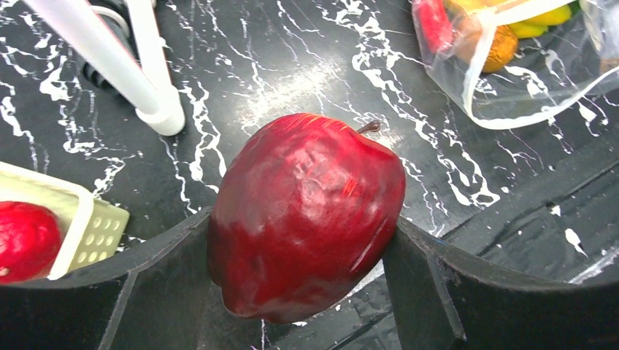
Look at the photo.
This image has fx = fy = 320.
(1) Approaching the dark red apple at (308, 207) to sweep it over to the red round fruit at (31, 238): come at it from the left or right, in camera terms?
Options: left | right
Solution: right
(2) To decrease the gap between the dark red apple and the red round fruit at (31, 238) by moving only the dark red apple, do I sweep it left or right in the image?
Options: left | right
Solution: left
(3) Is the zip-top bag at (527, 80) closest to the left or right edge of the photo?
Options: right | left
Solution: right
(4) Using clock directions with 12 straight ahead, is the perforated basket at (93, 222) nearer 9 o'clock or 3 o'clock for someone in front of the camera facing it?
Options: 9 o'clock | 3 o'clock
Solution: 3 o'clock
